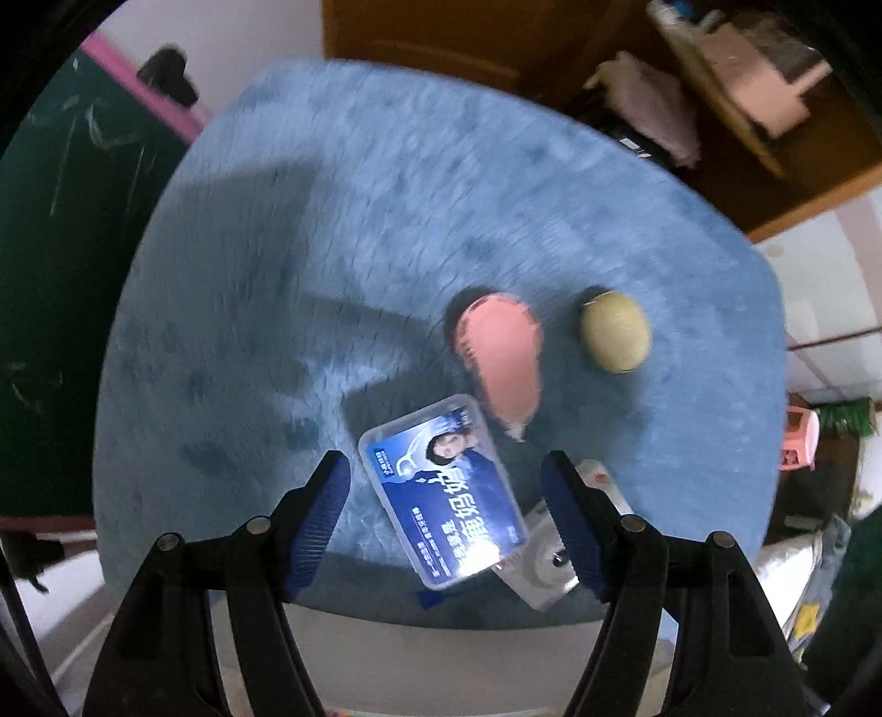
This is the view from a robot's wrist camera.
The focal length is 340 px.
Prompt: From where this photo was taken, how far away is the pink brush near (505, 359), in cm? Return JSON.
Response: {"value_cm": 17.9}

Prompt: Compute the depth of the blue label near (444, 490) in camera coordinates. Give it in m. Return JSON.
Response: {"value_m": 0.149}

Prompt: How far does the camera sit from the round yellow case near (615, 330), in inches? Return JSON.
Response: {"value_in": 7.6}

